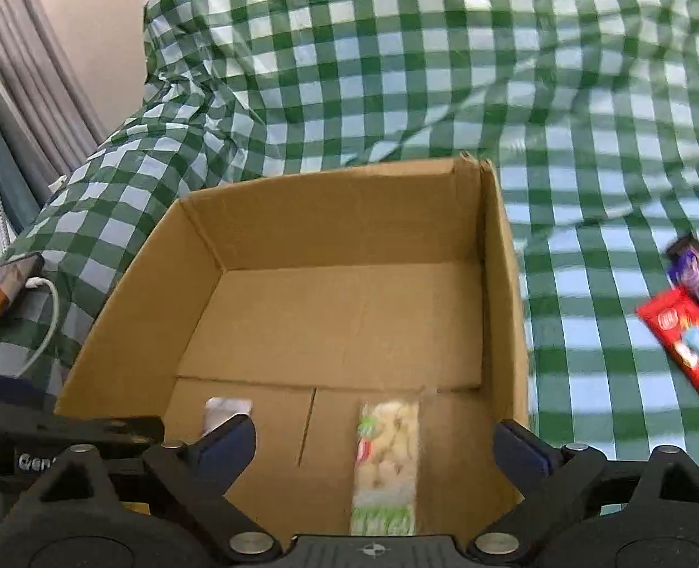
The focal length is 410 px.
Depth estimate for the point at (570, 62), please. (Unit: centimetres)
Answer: 39.0 centimetres
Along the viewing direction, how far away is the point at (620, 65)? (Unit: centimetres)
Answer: 38.1 centimetres
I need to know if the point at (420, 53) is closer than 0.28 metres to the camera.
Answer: no
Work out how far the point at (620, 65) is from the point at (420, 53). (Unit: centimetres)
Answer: 26.0 centimetres
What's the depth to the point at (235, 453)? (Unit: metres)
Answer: 0.116 metres
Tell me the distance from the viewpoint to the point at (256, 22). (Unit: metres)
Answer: 0.509 metres
